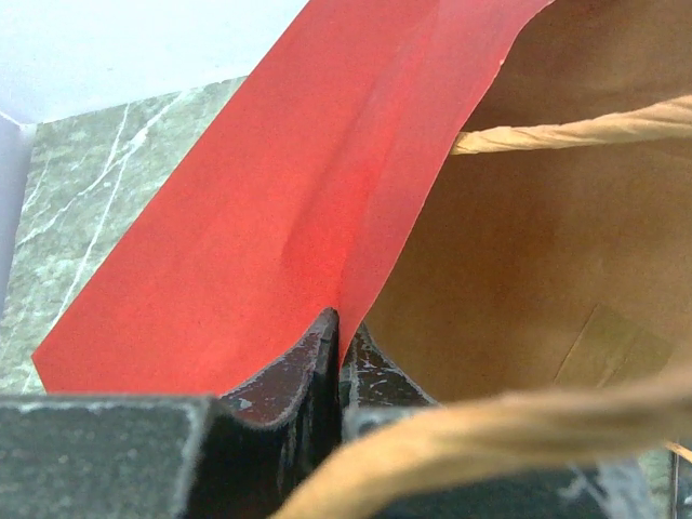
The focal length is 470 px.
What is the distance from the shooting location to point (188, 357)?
0.223 meters

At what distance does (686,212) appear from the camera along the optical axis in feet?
0.625

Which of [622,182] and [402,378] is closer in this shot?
[402,378]

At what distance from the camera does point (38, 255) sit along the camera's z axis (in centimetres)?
45.1

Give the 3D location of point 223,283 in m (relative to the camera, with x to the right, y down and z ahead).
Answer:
(-0.057, 0.011, 0.220)

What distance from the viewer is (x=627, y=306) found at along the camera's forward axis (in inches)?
8.34

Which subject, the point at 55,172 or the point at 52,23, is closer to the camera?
the point at 52,23

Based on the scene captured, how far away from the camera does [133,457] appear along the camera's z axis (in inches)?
1.27

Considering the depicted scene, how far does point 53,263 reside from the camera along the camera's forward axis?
0.444 meters

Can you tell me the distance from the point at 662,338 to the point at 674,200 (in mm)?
62

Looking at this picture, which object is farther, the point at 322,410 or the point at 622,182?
the point at 622,182

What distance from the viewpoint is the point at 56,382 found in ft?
0.850

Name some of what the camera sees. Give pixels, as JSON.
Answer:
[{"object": "cord handle", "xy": [661, 114]}]

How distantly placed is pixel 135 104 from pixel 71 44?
7.0 centimetres

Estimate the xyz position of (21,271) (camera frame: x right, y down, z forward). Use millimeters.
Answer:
(-311, 12, 453)

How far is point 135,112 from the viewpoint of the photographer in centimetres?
46.7

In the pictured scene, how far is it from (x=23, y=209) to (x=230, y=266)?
37.5 centimetres

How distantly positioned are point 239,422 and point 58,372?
26.9 cm
